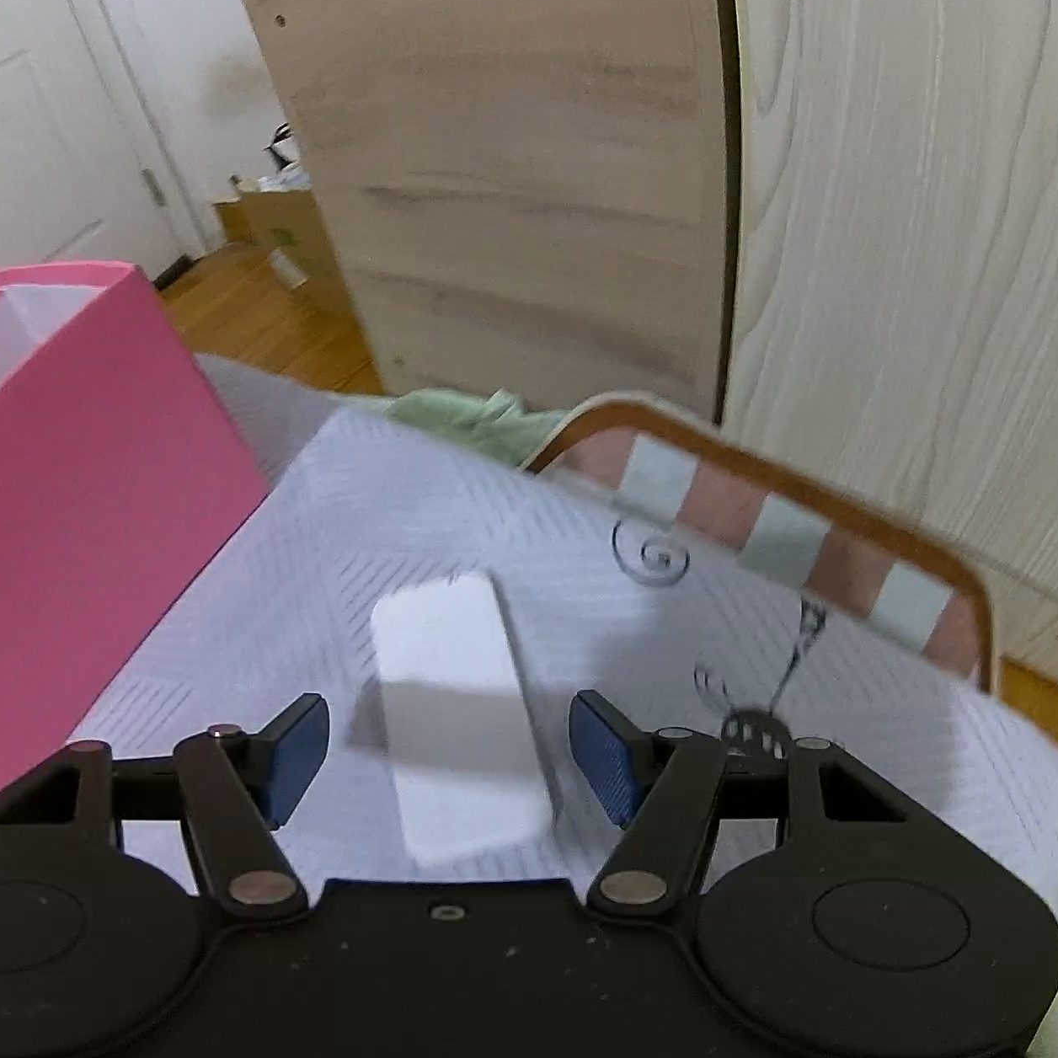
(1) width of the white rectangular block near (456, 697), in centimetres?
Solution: 4.3 centimetres
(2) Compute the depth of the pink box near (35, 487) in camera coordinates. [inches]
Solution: 6.4 inches
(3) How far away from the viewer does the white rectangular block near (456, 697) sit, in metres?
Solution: 0.179 metres
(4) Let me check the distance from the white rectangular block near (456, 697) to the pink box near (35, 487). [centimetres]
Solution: 14.4 centimetres
